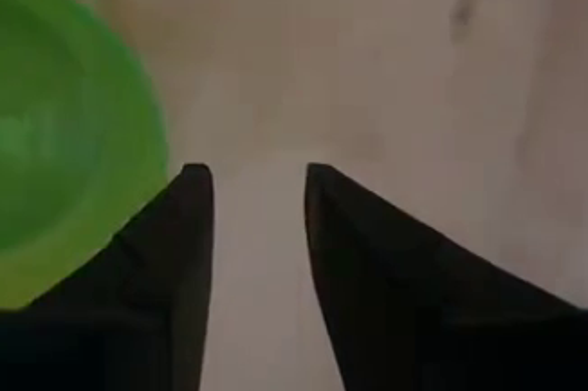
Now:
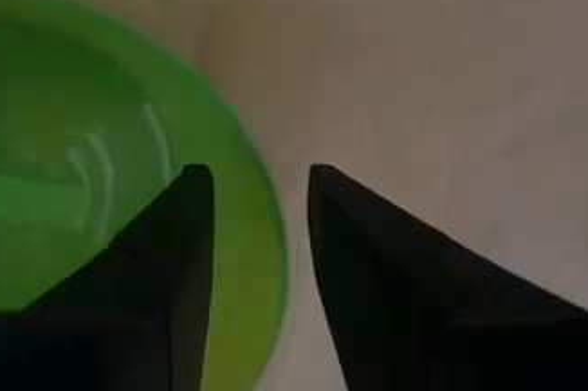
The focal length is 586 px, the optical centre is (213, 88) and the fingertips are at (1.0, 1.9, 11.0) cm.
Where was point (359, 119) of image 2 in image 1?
[242, 52]
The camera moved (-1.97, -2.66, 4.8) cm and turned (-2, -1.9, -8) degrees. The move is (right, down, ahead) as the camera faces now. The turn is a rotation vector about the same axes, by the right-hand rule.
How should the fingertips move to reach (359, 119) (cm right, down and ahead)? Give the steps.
Match in image 1: (242, 52)
Lens distortion: small
Corrected for the turn = (242, 52) rotated by (2, 1.9, 8) degrees = (268, 37)
Parallax in x = 268 − 359 = -91 px
Pixels from centre = 268 − 213 = 55 px
Depth = (focal length × move right − pixels from centre × move ahead) ÷ parallax = (586 × (-1.97) − 55 × 4.8) ÷ (-91) = (-1154.42 − 264) ÷ (-91) = -1418.42 ÷ (-91) = 15.6 cm
Right of the camera = (x − centre x) × depth ÷ focal length = (359 − 213) × 15.6 ÷ 586 = 3.9 cm
Down from the camera = (y − centre y) × depth ÷ focal length = (119 − 88) × 15.6 ÷ 586 = 0.8 cm
Offset = (right, down, depth) − fingertips = (3.9, 0.8, 15.6) − (1.0, 1.9, 11.0) = (2.9, -1.1, 4.6) cm
Would the fingertips close on that exact spot? no
